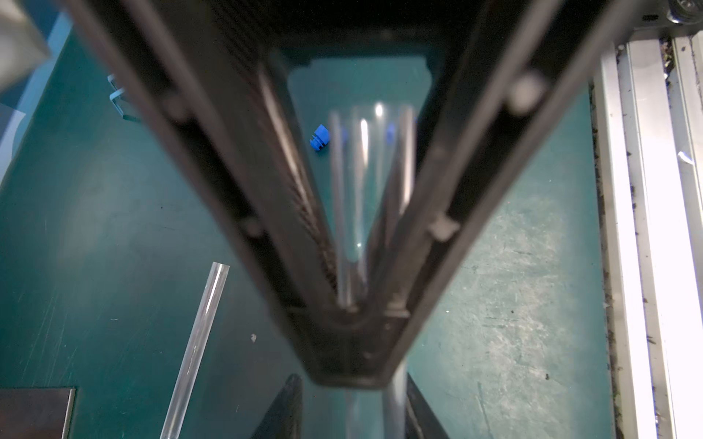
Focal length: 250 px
If I'm looking through this camera, how far away is the point at column 164, row 258?
a) 132 mm
b) 251 mm
b
Please give distance of the point at column 250, row 318 from the point at column 585, row 229.
a) 142 mm
b) 74 mm
c) 273 mm
c
How far is the point at column 189, row 404 away from the point at column 632, row 192?
a) 387 mm
b) 1638 mm
c) 796 mm
a
